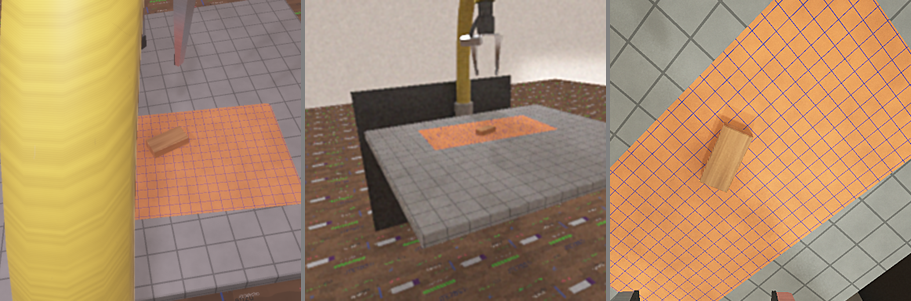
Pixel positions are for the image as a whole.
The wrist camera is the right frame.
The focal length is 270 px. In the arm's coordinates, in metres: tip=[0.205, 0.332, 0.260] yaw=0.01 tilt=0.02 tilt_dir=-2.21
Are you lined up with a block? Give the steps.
Block: pixel (726, 157)
Where the gripper would land: (720, 161)
Gap right in the image: about 0.006 m
Gap up in the image: about 0.005 m
Image right, in the arm's axes = (cos(yaw), sin(yaw)) = (cos(0.01), sin(0.01)) = (1.000, 0.010)
Image up, in the arm's axes = (-sin(yaw), cos(yaw)) = (-0.010, 1.000)
Move = gap right * image right + gap up * image up = 0.006 * (1.000, 0.010) + 0.005 * (-0.010, 1.000) = (0.006, 0.005) m
Target = tip + move = (0.205, 0.332) + (0.006, 0.005) = (0.211, 0.337) m
Distance to move = sqrt(0.006^2 + 0.005^2) = 0.008 m
Lined up (within 0.02 m)? 0.008 < 0.02, so yes
